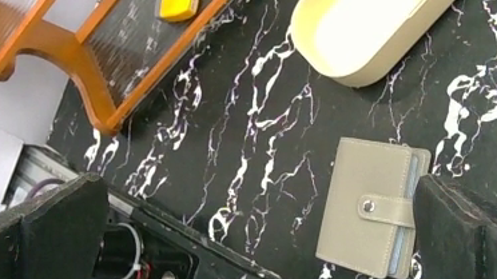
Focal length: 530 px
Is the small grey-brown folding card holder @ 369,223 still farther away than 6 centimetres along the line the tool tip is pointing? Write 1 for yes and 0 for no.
1

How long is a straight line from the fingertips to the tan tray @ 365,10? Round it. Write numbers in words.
thirty-seven centimetres

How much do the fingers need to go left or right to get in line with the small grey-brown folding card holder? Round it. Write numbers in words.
right seven centimetres

